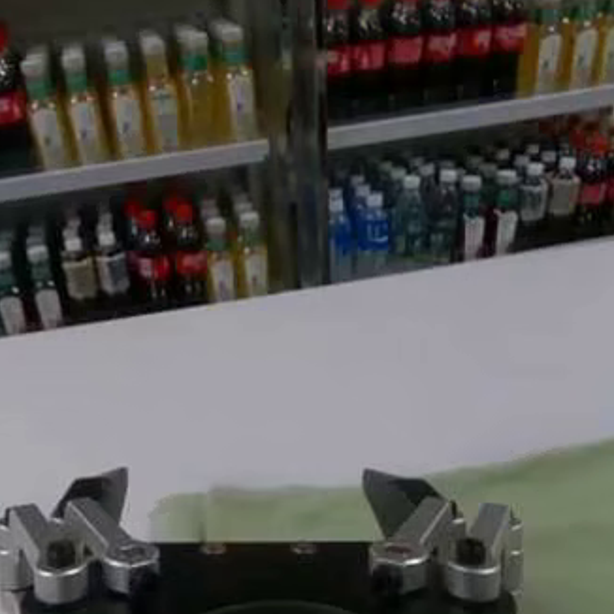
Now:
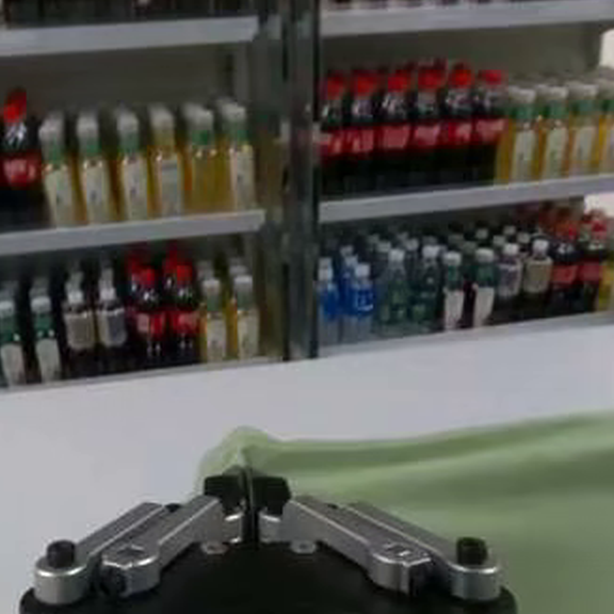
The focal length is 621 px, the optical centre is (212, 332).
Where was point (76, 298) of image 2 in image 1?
[74, 245]
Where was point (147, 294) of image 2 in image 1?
[148, 237]
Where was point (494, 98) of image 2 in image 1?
[516, 1]
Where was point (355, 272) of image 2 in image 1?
[367, 202]
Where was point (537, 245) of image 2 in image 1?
[564, 163]
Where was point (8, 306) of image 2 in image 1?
[3, 257]
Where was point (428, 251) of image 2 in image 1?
[445, 176]
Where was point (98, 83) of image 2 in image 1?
[85, 12]
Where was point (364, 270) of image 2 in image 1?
[377, 199]
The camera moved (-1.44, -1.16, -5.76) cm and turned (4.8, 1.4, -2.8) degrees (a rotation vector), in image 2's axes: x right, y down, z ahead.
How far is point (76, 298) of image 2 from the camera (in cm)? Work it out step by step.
In image 1: (74, 245)
Lens distortion: small
Corrected for the turn = (74, 245) rotated by (-4.8, -1.4, 2.8) degrees = (62, 290)
Shift in x = 62 - 76 = -14 px
Pixels from centre = 62 - 212 = -150 px
Depth = (focal length × move right - pixels from centre × move ahead) / shift = (621 × (-1.44) - (-150) × (-5.76)) / (-14) = (-894.24 - 864) / (-14) = -1758.24 / (-14) = 125.6 cm
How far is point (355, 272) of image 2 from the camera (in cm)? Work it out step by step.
In image 1: (367, 202)
Lens distortion: small
Corrected for the turn = (367, 202) rotated by (-4.8, -1.4, 2.8) degrees = (354, 263)
Shift in y = 263 - 272 = -9 px, too small to triangulate
Estimated depth ≈ 136.7 cm
